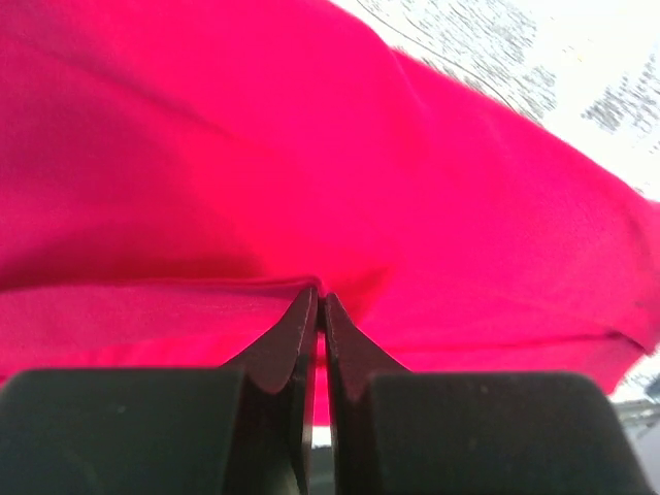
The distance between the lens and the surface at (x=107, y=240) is 6.6 in.
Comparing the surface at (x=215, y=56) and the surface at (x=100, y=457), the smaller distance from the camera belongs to the surface at (x=100, y=457).
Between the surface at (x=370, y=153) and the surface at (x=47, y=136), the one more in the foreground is the surface at (x=47, y=136).
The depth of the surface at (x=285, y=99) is 6.1 in.
